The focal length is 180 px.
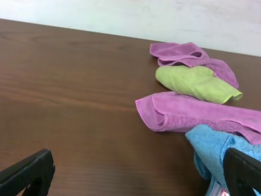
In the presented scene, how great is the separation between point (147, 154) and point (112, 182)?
0.214ft

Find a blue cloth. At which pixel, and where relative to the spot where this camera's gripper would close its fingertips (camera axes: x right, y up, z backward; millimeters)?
[209,146], offset (94, -25, -118)

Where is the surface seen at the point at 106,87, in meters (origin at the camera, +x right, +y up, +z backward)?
(-0.049, 0.022, -0.375)

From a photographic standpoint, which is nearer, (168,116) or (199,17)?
(168,116)

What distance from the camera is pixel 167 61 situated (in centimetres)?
41.8

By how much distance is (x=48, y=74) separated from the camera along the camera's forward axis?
38.1 centimetres

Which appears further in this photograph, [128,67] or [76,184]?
[128,67]

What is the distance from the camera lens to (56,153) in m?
0.250

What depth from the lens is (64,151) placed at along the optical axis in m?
0.255

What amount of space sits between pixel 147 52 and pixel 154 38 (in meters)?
0.114

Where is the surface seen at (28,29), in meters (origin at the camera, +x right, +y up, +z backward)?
(-0.302, 0.203, -0.528)

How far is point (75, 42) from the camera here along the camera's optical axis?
51.0 centimetres

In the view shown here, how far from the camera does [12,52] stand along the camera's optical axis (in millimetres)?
427

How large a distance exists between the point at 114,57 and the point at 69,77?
14.0 centimetres

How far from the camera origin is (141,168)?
250 millimetres

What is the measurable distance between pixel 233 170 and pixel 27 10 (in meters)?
0.678

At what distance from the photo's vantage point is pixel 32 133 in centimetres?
26.9
